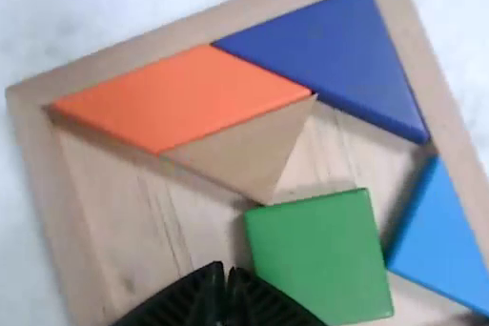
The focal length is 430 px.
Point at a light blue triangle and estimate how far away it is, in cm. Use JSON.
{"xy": [446, 240], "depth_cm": 13.6}
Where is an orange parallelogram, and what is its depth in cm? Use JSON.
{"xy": [181, 93], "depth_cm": 13.7}
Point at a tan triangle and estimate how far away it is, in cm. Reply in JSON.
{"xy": [241, 153], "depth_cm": 13.7}
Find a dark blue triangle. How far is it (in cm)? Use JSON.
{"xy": [330, 54], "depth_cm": 13.7}
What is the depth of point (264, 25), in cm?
13.8
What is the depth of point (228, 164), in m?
0.137
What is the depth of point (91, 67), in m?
0.140
